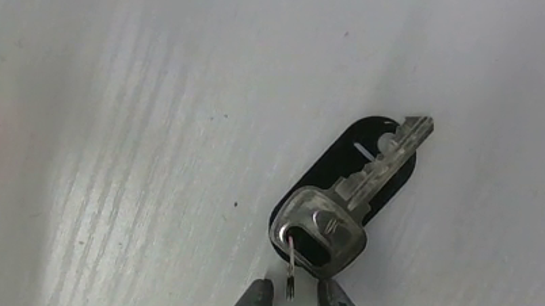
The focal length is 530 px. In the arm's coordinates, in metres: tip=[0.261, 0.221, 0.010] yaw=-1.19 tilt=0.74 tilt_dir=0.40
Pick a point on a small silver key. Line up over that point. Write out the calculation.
Small silver key: at (321, 220)
Going straight down, the gripper lands at: (295, 287)
Offset right in the image ≈ 0.007 m
Offset up in the image ≈ 0.020 m
Image right, in the arm's axes = (cos(yaw), sin(yaw)) = (cos(-1.19), sin(-1.19)) = (0.372, -0.928)
Image up, in the arm's axes = (-sin(yaw), cos(yaw)) = (0.928, 0.372)
Move = offset right × image right + offset up × image up = 0.007 × (0.372, -0.928) + 0.020 × (0.928, 0.372) = (0.021, 0.001) m
Target = tip + move = (0.261, 0.221) + (0.021, 0.001) = (0.282, 0.222) m
Distance to move = √(0.021² + 0.001²) = 0.021 m
Lined up already (within 0.02 m)? 0.021 ≥ 0.02, so no
